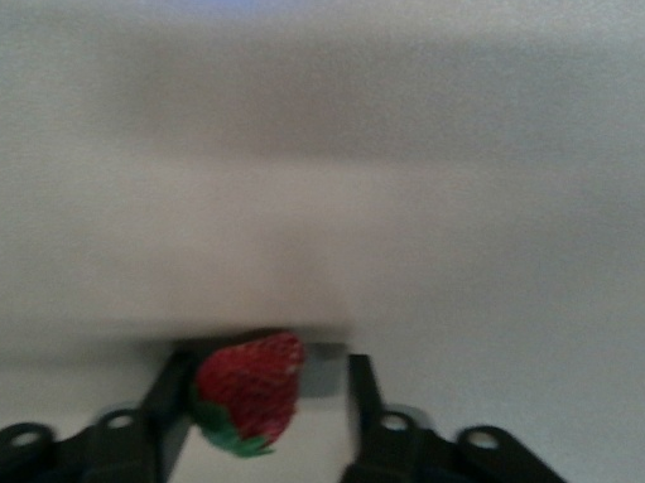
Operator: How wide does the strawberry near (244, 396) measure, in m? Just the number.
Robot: 0.030
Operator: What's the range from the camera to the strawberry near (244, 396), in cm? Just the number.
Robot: 13.3
